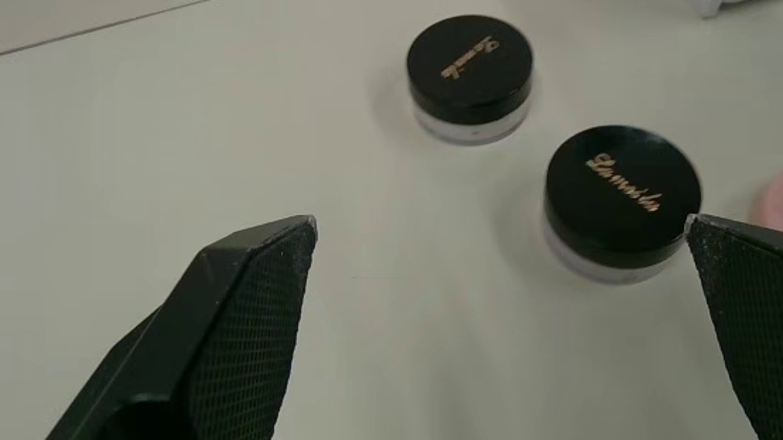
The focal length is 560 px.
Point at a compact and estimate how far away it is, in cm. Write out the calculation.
Position in the image: (623, 190)
Edge pixels: (581, 273), (651, 133)
Size in pixels = √((651 - 581)² + (273 - 133)²) = 157 px
Real size ≈ 5.5 cm
Distance from the camera = focal length × real size / size in pixels = 560 × 5.5 / 157 = 19.6 cm
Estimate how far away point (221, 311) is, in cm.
6.4
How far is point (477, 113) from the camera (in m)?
0.216
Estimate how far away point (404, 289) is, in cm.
19.9
